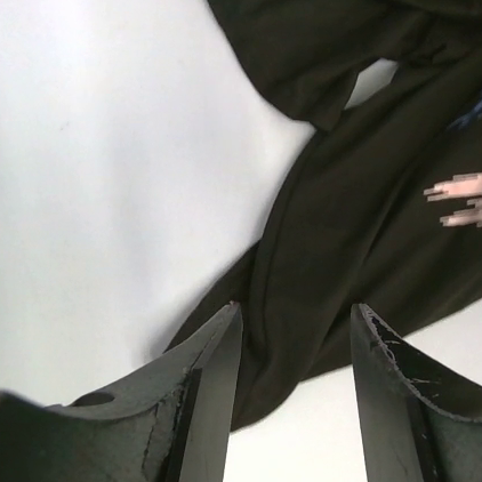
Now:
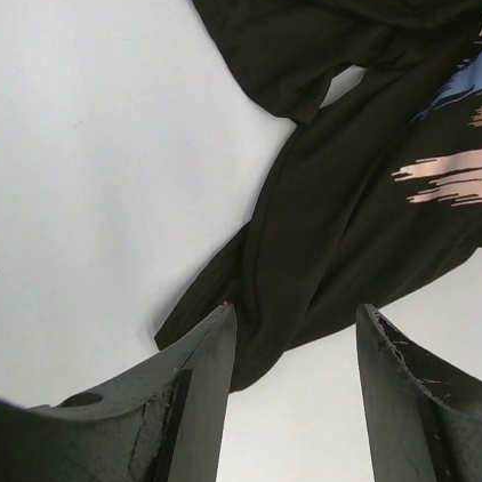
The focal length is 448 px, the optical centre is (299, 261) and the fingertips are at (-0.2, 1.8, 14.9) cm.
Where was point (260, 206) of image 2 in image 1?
[273, 222]
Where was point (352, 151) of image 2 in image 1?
[379, 162]
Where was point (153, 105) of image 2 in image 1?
[152, 105]
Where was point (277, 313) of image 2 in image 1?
[289, 345]
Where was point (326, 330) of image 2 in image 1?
[343, 361]
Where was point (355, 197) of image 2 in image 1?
[381, 215]
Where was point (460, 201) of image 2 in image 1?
out of view
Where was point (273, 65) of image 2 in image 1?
[290, 59]
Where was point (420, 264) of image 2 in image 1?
[454, 293]
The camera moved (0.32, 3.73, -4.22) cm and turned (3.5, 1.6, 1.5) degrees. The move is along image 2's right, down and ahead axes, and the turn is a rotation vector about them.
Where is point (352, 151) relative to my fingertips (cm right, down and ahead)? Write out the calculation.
Match in image 1: (379, 162)
Lens distortion: small
Without the rotation = (379, 162) rotated by (-3.5, -1.6, -1.5) degrees = (363, 189)
Parallax in y = 189 − 151 = 38 px
Pixels from centre = 189 − 261 = -72 px
Depth = (focal length × move down − pixels from centre × move ahead) / parallax = (448 × 3.73 − (-72) × (-4.22)) / 38 = (1671.04 − 303.84) / 38 = 1367.2 / 38 = 36.0 cm
Right of the camera = (x − centre x) × depth / focal length = (352 − 299) × 36.0 / 448 = 4.3 cm
Down from the camera = (y − centre y) × depth / focal length = (151 − 261) × 36.0 / 448 = -8.8 cm
Offset = (right, down, depth) − fingertips = (4.3, -8.8, 36.0) − (-0.2, 1.8, 14.9) = (4.5, -10.6, 21.1) cm
Would closing now pinch that exact spot? no
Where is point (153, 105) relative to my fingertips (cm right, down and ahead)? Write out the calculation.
Match in image 1: (152, 105)
Lens distortion: small
Without the rotation = (152, 105) rotated by (-3.5, -1.6, -1.5) degrees = (137, 138)
Parallax in y = 138 − 105 = 33 px
Pixels from centre = 138 − 261 = -123 px
Depth = (focal length × move down − pixels from centre × move ahead) / parallax = (448 × 3.73 − (-123) × (-4.22)) / 33 = (1671.04 − 519.06) / 33 = 1151.98 / 33 = 34.9 cm
Right of the camera ≈ -11.5 cm
Down from the camera ≈ -12.2 cm
Offset = (right, down, depth) − fingertips = (-11.5, -12.2, 34.9) − (-0.2, 1.8, 14.9) = (-11.3, -14.0, 20.0) cm
Would closing now pinch that exact spot? no
